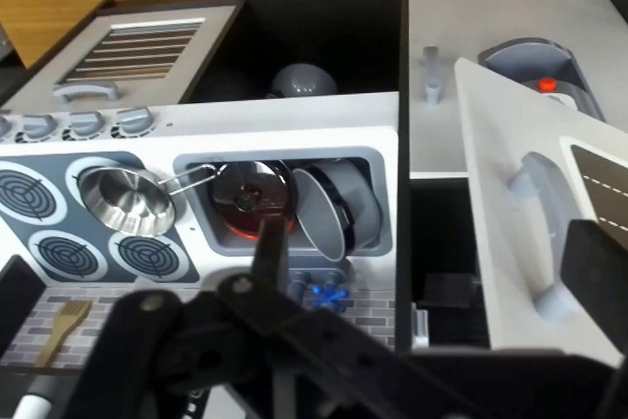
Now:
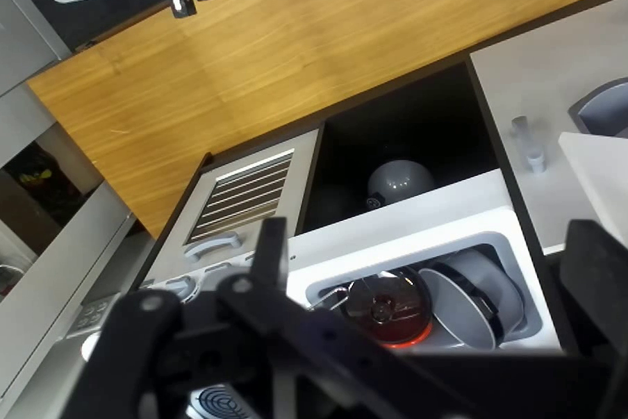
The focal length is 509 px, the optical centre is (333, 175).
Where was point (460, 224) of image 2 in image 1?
[344, 132]
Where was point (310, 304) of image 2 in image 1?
[174, 173]
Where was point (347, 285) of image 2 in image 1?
[218, 166]
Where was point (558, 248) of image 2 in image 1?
[423, 175]
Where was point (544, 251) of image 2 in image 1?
[411, 175]
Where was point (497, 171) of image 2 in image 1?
[395, 94]
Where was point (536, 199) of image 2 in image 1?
[421, 127]
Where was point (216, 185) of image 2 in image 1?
[109, 32]
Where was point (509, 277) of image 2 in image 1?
[374, 195]
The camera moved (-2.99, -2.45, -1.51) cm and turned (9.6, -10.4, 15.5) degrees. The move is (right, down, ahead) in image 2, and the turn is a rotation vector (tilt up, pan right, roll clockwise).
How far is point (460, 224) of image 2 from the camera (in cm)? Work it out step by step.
Match in image 1: (344, 132)
Lens distortion: small
With the camera's turn undone = (344, 132) rotated by (-9.6, 10.4, -15.5) degrees = (436, 203)
Shift in x = 436 - 460 = -24 px
Pixels from centre = 436 - 333 = 103 px
Depth = (focal length · move right - pixels from centre · move ahead) / shift = (509 · (-2.99) - 103 · (-1.51)) / (-24) = (-1521.91 - (-155.53)) / (-24) = -1366.38 / (-24) = 56.9 cm
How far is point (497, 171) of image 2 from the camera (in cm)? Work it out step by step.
Match in image 1: (395, 94)
Lens distortion: small
With the camera's turn undone = (395, 94) rotated by (-9.6, 10.4, -15.5) degrees = (476, 151)
Shift in x = 476 - 497 = -21 px
Pixels from centre = 476 - 333 = 143 px
Depth = (focal length · move right - pixels from centre · move ahead) / shift = (509 · (-2.99) - 143 · (-1.51)) / (-21) = (-1521.91 - (-215.93)) / (-21) = -1305.98 / (-21) = 62.2 cm
